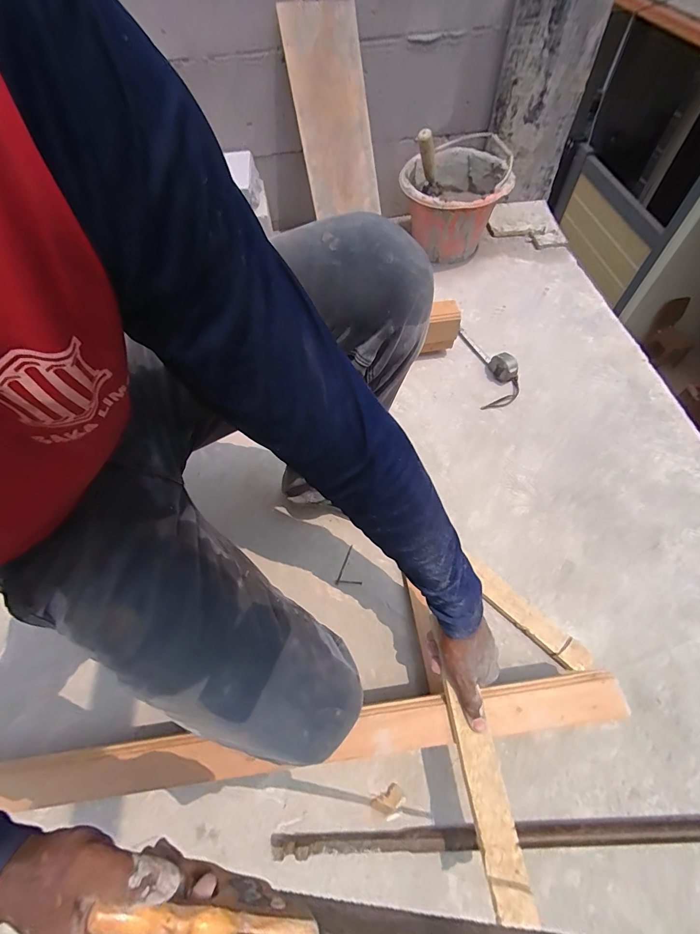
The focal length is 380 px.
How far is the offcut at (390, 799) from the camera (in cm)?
52.0
